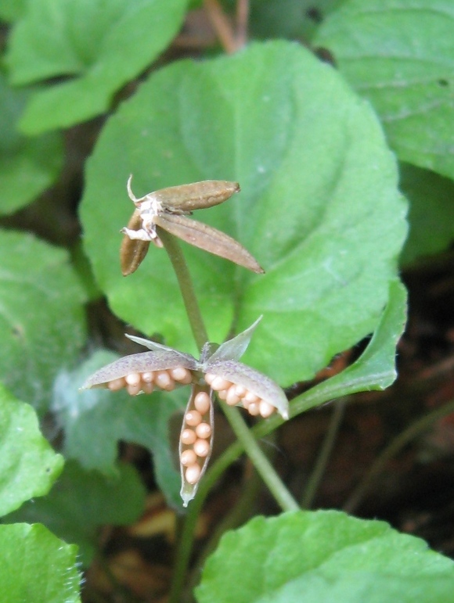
What's the camera depth reading for the dried seed pod at x=196, y=443? In mm, please.
73 mm
14 mm wide hole, the green leaf at x=274, y=213 pass or not
Write 1 for yes and 0 for no.
0
Now find how far the dried seed pod at x=196, y=443 is from the green leaf at x=274, y=213. In mm, please.
32 mm
What's the range from the camera to the green leaf at x=274, y=213? In mm, please.
99 mm
